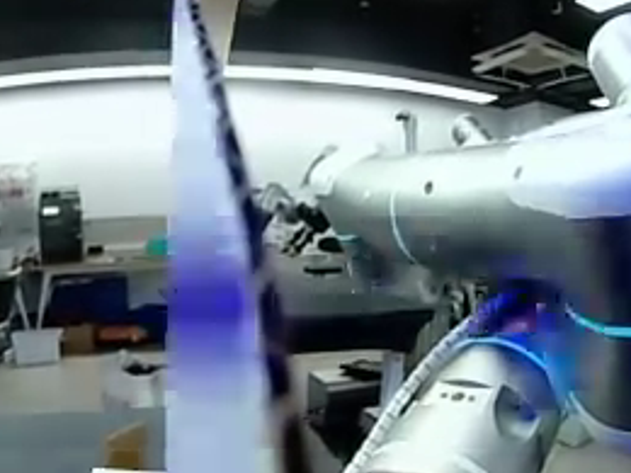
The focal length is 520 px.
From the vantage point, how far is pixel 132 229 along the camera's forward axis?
4.581m

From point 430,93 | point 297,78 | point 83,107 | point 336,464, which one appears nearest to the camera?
point 336,464

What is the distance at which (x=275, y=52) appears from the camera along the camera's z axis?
15.763 ft

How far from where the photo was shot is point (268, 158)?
5143 millimetres

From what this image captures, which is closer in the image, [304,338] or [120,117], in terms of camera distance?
[304,338]

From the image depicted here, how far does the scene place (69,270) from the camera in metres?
3.851

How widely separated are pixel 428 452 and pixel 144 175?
4.794 meters

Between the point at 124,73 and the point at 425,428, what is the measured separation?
503.8 cm

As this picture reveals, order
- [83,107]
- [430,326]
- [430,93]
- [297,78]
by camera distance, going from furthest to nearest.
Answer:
1. [430,93]
2. [297,78]
3. [83,107]
4. [430,326]

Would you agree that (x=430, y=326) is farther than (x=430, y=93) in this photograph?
No

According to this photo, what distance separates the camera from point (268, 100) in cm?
520.5

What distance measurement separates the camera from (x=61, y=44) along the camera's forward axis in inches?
161.76

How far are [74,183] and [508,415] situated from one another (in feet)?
15.822

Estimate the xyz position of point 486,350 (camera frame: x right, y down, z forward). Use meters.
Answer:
(0.105, 0.063, 0.292)

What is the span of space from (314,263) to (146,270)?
144.6 cm

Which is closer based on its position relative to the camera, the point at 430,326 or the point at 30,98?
the point at 430,326

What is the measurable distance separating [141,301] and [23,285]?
1.080 metres

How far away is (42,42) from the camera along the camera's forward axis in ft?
13.256

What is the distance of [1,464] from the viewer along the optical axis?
1.417 feet

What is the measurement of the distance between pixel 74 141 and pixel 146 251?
1314 millimetres

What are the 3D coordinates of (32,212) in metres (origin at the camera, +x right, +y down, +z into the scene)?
(-2.594, -0.297, 4.264)

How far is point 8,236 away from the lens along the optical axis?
13.678 ft

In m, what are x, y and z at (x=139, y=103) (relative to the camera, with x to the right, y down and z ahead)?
(-1.649, -1.355, 4.721)
